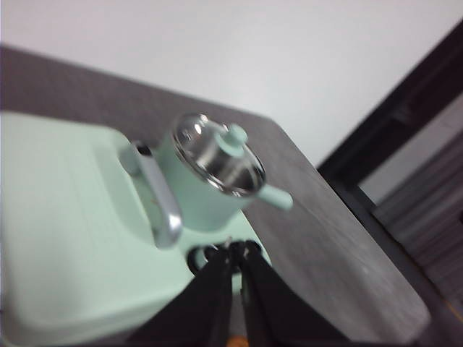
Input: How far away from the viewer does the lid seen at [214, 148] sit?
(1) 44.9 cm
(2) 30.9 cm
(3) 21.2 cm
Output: (1) 44.9 cm
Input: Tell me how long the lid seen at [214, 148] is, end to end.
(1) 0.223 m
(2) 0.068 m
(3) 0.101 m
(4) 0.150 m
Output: (4) 0.150 m
